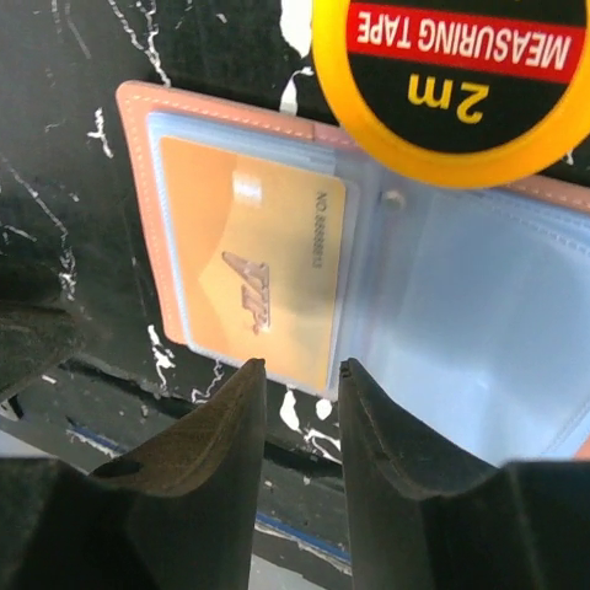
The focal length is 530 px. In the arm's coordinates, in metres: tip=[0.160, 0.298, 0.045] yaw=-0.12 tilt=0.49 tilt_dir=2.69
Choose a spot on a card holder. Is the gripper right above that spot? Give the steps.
Card holder: at (525, 300)
Where the gripper would land: (332, 319)
Error right in the image ≈ 0.051 m
Error up in the image ≈ 0.026 m
Image right, in the arm's axes = (cos(yaw), sin(yaw)) = (cos(-0.12), sin(-0.12)) = (0.993, -0.120)
Image up, in the arm's axes = (-sin(yaw), cos(yaw)) = (0.120, 0.993)
Move = error right × image right + error up × image up = 0.051 × (0.993, -0.120) + 0.026 × (0.120, 0.993) = (0.054, 0.020) m
Target = tip + move = (0.160, 0.298) + (0.054, 0.020) = (0.214, 0.318) m
Length of the move = √(0.054² + 0.020²) = 0.058 m
Lined up (within 0.02 m)? 0.058 ≥ 0.02, so no
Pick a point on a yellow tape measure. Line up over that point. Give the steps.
Yellow tape measure: at (470, 85)
Where the gripper would land: (332, 319)
Error right in the image ≈ 0.029 m
Error up in the image ≈ 0.079 m
Image right, in the arm's axes = (cos(yaw), sin(yaw)) = (cos(-0.12), sin(-0.12)) = (0.993, -0.120)
Image up, in the arm's axes = (-sin(yaw), cos(yaw)) = (0.120, 0.993)
Move = error right × image right + error up × image up = 0.029 × (0.993, -0.120) + 0.079 × (0.120, 0.993) = (0.038, 0.075) m
Target = tip + move = (0.160, 0.298) + (0.038, 0.075) = (0.198, 0.373) m
Length of the move = √(0.038² + 0.075²) = 0.084 m
Lined up to begin with (within 0.02 m)? 0.084 ≥ 0.02, so no
